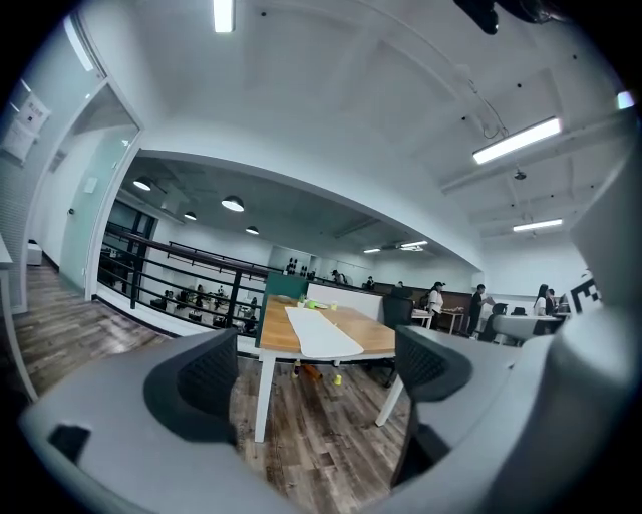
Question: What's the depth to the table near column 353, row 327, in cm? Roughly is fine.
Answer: Estimated at 102 cm.

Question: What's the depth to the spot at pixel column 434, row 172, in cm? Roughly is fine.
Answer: Estimated at 248 cm.

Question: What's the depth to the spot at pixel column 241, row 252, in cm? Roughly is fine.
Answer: Estimated at 584 cm.

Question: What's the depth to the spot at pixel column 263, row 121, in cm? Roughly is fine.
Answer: Estimated at 159 cm.

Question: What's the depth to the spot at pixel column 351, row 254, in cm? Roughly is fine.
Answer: Estimated at 644 cm.

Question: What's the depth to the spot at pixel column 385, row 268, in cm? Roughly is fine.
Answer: Estimated at 631 cm.

